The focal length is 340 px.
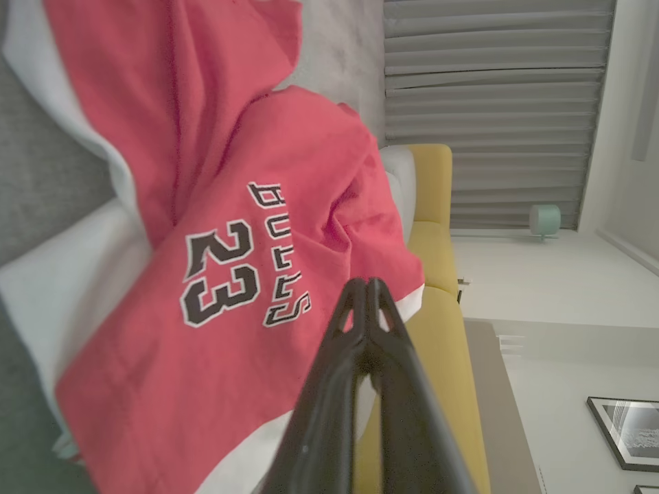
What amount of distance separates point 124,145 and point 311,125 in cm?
7.5

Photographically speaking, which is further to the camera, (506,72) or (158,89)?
(506,72)

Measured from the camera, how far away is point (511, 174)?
3.313 m

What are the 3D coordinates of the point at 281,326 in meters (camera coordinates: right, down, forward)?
(-0.022, 0.036, 0.153)

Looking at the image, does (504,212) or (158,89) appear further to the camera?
(504,212)

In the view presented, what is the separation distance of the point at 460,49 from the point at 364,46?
50.99 inches

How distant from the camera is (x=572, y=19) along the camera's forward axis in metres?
2.757

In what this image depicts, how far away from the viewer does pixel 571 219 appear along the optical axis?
10.868 ft

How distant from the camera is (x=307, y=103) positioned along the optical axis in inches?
6.24

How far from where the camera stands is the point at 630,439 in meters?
1.309

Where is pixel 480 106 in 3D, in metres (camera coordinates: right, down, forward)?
(1.473, -1.386, 3.188)

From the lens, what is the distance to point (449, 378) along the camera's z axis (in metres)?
1.081

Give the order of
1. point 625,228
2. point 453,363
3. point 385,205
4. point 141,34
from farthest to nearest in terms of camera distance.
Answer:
point 625,228
point 453,363
point 385,205
point 141,34

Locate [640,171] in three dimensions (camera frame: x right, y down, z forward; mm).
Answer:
(2756, -687, 2677)

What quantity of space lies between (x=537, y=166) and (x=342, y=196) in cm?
379.0

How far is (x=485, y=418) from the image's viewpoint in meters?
1.274

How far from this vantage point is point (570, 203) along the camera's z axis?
326.1 cm

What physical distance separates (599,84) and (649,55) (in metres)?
0.403

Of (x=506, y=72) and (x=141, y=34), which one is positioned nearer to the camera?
(x=141, y=34)

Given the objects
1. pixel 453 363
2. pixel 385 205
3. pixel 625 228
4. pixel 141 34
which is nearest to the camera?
pixel 141 34

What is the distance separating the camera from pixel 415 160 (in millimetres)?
2742

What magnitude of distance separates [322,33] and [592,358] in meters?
2.290
